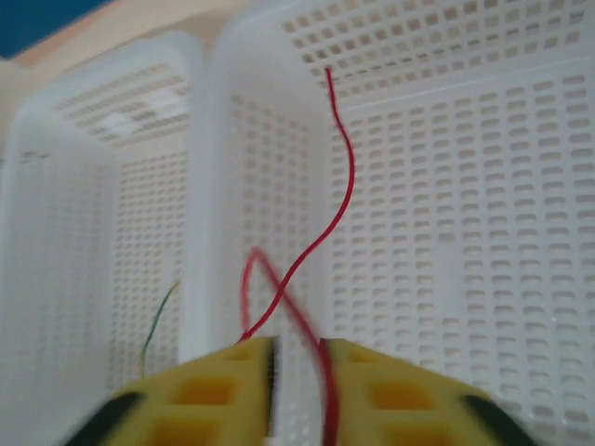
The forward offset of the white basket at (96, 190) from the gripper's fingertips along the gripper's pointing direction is 32 cm.
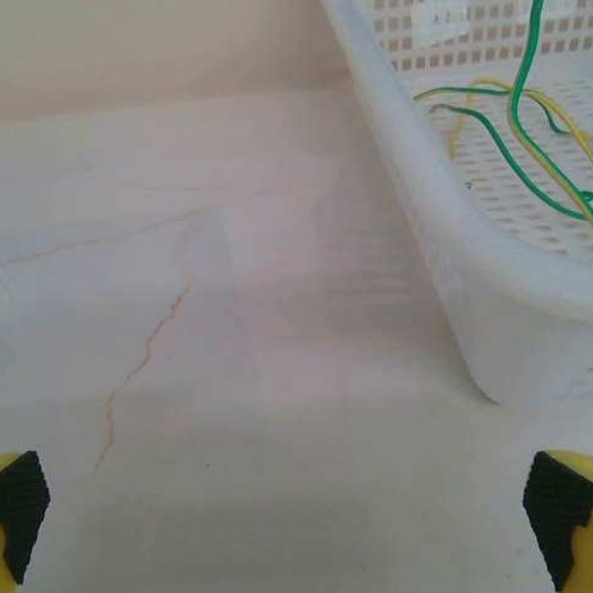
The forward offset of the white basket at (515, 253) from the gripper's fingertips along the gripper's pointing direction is 2 cm.
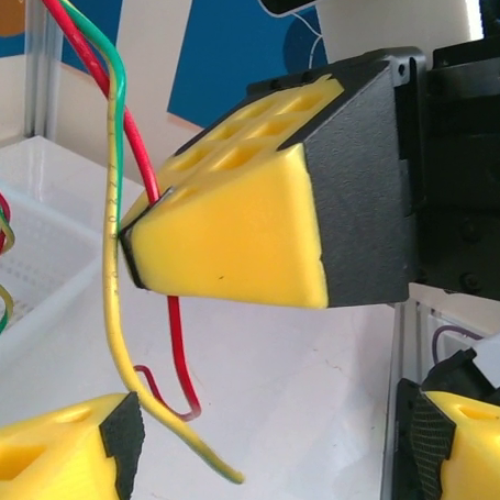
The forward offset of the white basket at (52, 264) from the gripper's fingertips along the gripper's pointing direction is 35 cm.
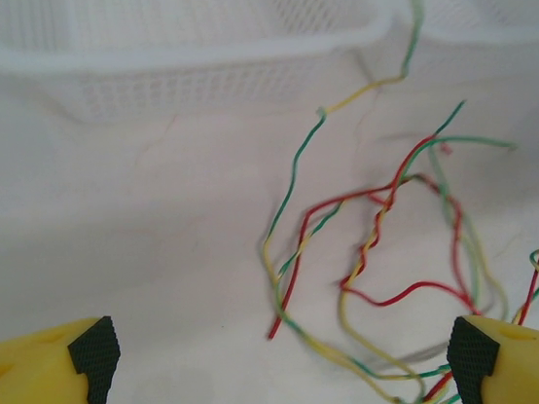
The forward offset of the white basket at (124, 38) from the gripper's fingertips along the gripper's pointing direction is 29 cm.
